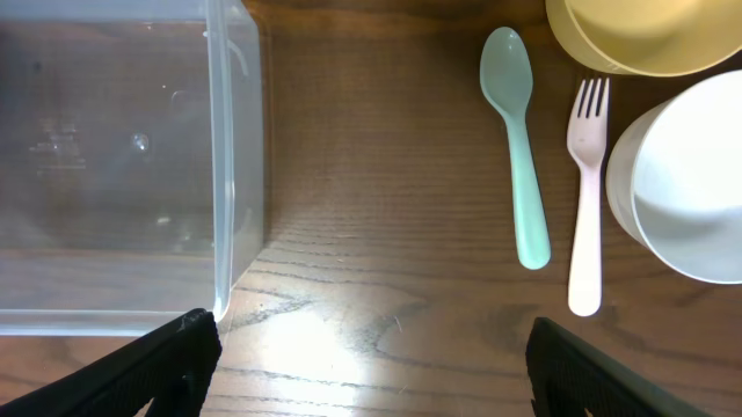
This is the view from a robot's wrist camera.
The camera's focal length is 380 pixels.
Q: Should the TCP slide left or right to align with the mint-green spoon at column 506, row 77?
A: To grasp the mint-green spoon at column 506, row 77, the jaws have to slide right.
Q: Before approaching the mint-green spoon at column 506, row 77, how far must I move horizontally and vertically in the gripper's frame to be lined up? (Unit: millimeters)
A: The alignment correction needed for the mint-green spoon at column 506, row 77 in the end effector's frame is 88 mm right and 47 mm up.
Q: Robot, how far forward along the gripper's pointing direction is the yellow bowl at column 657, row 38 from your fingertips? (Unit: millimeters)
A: The forward offset of the yellow bowl at column 657, row 38 from the gripper's fingertips along the gripper's pointing direction is 192 mm.
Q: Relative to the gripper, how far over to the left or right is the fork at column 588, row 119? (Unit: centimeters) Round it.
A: Taken left-right from the claw, the fork at column 588, row 119 is located 14 cm right.
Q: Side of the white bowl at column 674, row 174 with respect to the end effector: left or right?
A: From the hand's current position, the white bowl at column 674, row 174 is to the right.
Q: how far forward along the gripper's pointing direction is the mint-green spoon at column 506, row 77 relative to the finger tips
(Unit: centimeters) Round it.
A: The forward distance from the fingertips along the approach axis to the mint-green spoon at column 506, row 77 is 18 cm.
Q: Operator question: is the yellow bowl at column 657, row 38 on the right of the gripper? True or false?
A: True.
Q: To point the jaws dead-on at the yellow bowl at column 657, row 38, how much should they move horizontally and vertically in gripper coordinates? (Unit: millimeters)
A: The sideways and vertical offset from the gripper's axis to the yellow bowl at column 657, row 38 is 185 mm right and 70 mm up.
